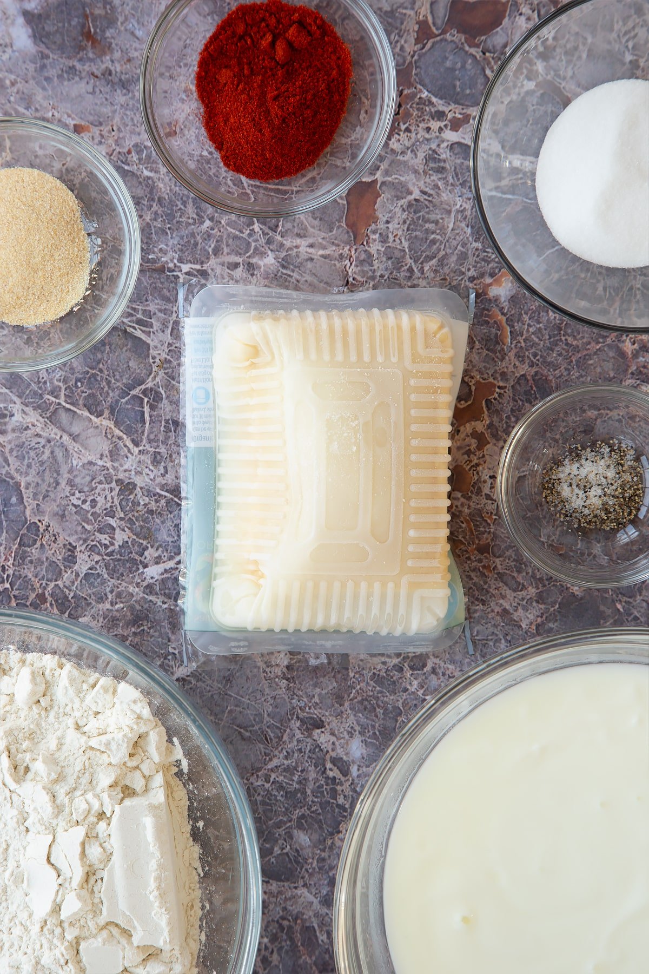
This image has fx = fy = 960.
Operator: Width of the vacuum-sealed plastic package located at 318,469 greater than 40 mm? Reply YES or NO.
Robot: YES
